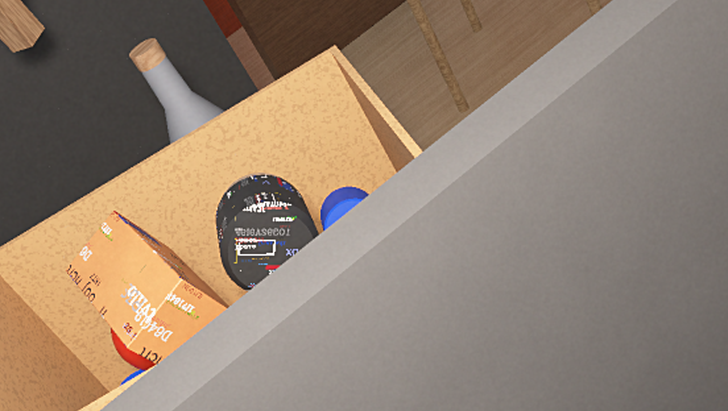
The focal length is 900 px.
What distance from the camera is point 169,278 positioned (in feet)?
2.265

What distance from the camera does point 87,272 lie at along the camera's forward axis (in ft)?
2.454

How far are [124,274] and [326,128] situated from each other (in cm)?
26.4

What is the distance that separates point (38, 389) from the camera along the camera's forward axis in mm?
802

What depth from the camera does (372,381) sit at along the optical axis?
0.844 ft

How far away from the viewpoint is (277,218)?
0.736 m

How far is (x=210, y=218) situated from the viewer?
897 millimetres

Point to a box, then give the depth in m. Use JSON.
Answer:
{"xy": [143, 289], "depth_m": 0.700}

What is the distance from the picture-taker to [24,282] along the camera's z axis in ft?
2.852

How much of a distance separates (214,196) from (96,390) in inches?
9.68

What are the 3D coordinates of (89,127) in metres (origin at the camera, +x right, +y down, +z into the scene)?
(-0.388, -0.111, 1.250)

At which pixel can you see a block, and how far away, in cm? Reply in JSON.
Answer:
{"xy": [8, 13], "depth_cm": 92.5}

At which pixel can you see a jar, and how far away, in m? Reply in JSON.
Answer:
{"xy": [261, 227], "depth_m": 0.735}

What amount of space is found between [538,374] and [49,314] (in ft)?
2.334

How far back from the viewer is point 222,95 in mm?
1337

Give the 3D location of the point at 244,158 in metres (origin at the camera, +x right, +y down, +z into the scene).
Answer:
(-0.117, -0.046, 0.877)
